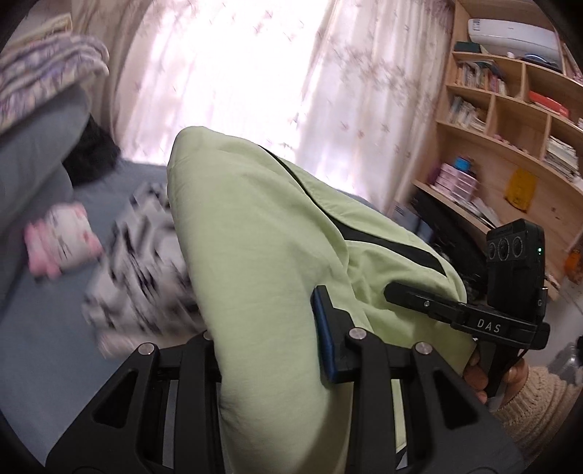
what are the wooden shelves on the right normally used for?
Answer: they're used for storing and displaying things like books.
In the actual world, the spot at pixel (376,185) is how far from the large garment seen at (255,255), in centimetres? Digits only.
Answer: 163.5
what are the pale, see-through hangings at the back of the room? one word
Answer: curtains
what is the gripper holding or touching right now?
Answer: it's holding a pale green piece of fabric with a dark strip along it.
